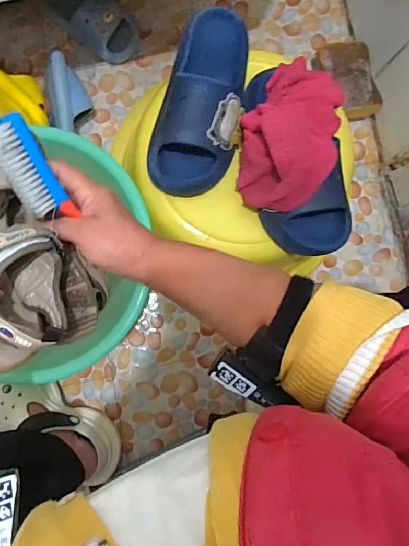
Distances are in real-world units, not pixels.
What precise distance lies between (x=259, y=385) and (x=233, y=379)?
0.076 ft

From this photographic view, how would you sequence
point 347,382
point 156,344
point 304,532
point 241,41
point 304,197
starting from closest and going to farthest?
point 304,532
point 347,382
point 304,197
point 241,41
point 156,344

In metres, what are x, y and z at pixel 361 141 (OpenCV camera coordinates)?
(0.291, -0.249, 0.815)

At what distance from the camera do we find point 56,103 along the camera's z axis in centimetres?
67.5

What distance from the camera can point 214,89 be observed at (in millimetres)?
523

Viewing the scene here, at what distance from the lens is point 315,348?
12.22 inches

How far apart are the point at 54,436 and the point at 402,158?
749mm

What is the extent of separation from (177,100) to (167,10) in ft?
1.260

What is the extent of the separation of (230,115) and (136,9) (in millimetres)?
420

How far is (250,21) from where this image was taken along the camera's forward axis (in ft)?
2.682

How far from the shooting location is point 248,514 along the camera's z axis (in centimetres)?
19.0

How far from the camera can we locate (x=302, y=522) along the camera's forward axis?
18.2cm

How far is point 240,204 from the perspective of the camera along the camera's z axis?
619 mm

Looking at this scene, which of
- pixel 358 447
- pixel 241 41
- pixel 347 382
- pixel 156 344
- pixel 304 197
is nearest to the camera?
pixel 358 447

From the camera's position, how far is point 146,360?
74.7 centimetres

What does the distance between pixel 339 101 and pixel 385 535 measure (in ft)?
1.830

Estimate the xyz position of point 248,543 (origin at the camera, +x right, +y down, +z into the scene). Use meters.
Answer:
(0.018, 0.121, 0.179)

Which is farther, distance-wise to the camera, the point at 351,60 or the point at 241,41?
the point at 351,60

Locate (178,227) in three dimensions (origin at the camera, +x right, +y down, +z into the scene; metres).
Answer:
(-0.045, -0.069, 0.618)

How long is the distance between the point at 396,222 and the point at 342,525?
28.30 inches

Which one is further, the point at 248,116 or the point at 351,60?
the point at 351,60

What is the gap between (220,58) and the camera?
586 millimetres

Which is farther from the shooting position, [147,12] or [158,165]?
[147,12]
